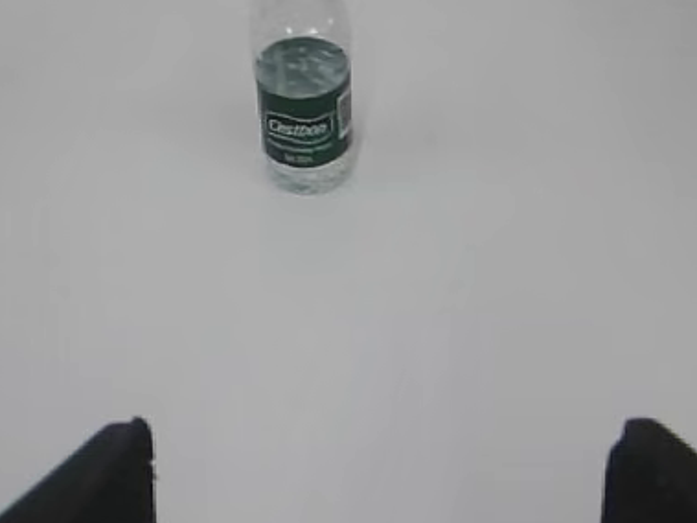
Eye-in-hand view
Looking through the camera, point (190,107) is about 64.3 cm away.
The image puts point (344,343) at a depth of 49.6 cm.
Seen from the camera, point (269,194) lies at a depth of 58.0 cm.
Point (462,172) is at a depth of 58.8 cm.
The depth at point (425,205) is 56.8 cm.
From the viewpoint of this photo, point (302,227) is 55.9 cm away.
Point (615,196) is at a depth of 56.6 cm.
